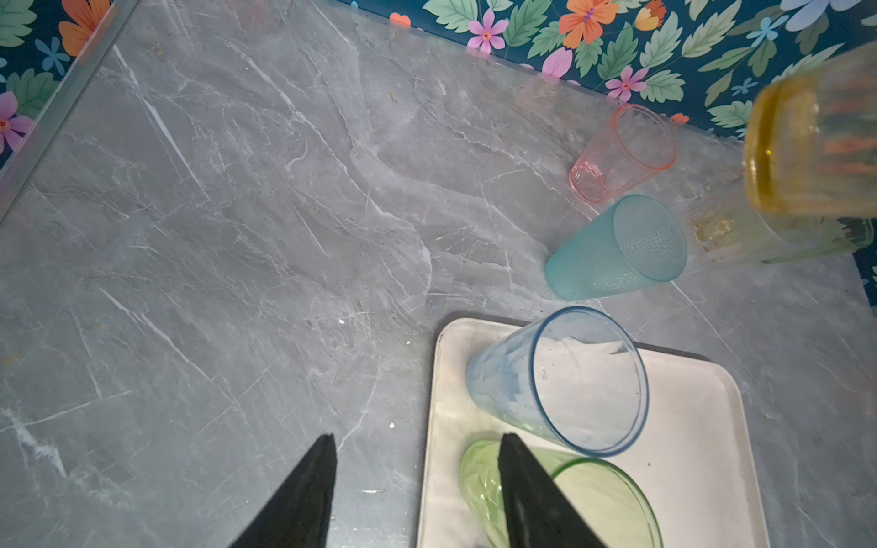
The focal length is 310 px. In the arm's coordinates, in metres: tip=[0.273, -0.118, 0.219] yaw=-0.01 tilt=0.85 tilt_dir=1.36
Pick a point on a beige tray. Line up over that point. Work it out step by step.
Beige tray: at (689, 465)
Going straight down, the gripper lands at: (366, 418)
Offset right in the image ≈ 0.359 m
Offset up in the image ≈ -0.049 m
Image right, in the arm's axes = (cos(yaw), sin(yaw)) = (cos(-0.01), sin(-0.01)) = (1.000, -0.010)
Image up, in the arm's axes = (-sin(yaw), cos(yaw)) = (0.010, 1.000)
Move = offset right * image right + offset up * image up = 0.359 * (1.000, -0.010) + (-0.049) * (0.010, 1.000) = (0.359, -0.053) m
Goal = tip + move = (0.273, -0.118) + (0.359, -0.053) = (0.632, -0.171) m
Distance to move = sqrt(0.359^2 + (-0.053)^2) = 0.363 m
Already lined up (within 0.02 m)? 0.363 >= 0.02, so no
